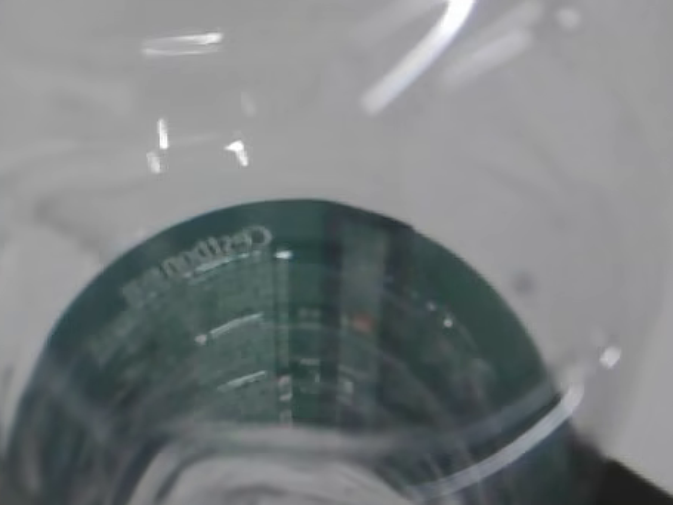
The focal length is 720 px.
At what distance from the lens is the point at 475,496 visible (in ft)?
0.328

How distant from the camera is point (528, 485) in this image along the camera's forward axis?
85 millimetres

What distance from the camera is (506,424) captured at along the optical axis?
0.302 feet

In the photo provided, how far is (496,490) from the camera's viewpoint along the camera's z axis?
0.303 ft

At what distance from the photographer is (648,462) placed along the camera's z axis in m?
0.459

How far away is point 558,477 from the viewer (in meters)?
0.084
